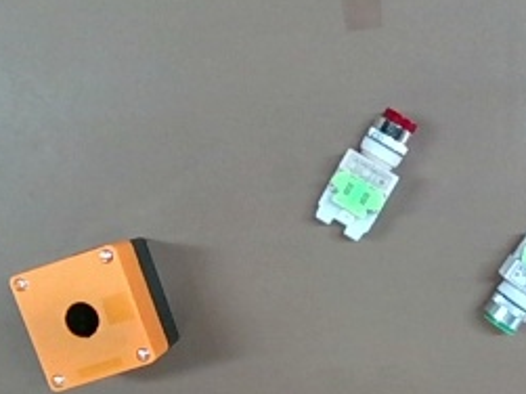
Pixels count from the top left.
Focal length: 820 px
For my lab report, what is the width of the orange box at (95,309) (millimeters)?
87 millimeters
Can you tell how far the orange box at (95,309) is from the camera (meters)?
0.491 meters
